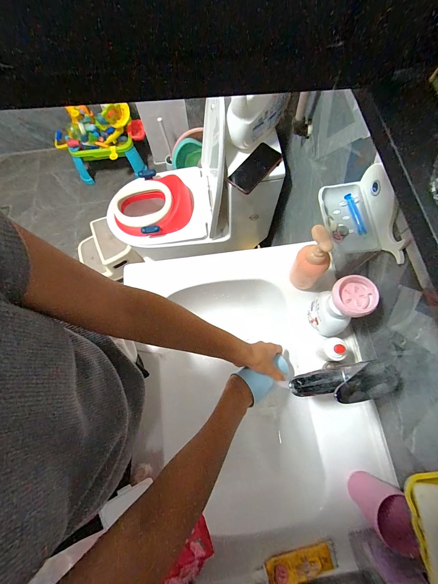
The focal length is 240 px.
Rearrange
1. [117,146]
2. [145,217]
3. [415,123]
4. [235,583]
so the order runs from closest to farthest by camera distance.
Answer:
[415,123] → [235,583] → [145,217] → [117,146]

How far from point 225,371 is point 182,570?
338mm

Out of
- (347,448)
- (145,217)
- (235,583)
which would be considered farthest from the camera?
(145,217)

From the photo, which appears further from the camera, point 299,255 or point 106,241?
point 106,241

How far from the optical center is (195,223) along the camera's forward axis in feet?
3.29

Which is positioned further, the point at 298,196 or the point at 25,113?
the point at 25,113

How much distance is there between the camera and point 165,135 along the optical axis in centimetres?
136.8

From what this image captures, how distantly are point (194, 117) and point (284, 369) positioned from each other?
1.30 metres

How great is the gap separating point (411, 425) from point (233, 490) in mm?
335

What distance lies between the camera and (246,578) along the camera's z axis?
0.39 meters

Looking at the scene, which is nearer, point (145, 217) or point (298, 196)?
point (298, 196)

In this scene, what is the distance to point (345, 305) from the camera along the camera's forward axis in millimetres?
379

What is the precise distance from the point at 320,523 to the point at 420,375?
1.000 ft

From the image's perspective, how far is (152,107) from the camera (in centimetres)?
114.8

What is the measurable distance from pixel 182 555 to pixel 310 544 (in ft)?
0.70

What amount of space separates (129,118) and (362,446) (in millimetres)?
1615

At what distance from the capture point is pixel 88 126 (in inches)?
51.62

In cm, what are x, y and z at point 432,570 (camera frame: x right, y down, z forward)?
(23.0, 30.1, 26.3)

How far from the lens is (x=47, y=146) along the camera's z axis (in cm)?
150.4

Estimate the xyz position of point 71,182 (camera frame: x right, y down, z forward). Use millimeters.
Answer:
(-938, -697, 1556)

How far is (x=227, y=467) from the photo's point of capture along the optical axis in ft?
1.66

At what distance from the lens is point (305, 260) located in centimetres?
45.3

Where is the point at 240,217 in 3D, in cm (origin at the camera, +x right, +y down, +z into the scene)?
(7.5, -25.7, 84.0)
